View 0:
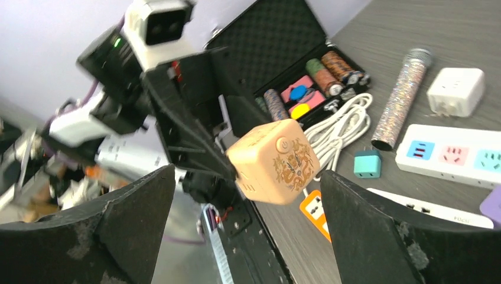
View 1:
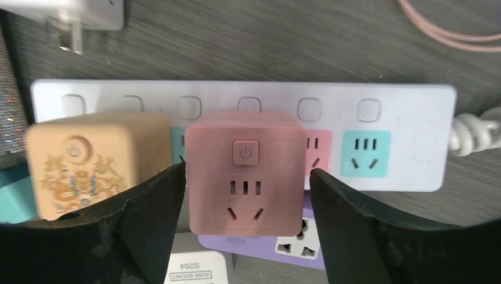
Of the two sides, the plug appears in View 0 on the right.
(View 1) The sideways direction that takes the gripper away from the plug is right.
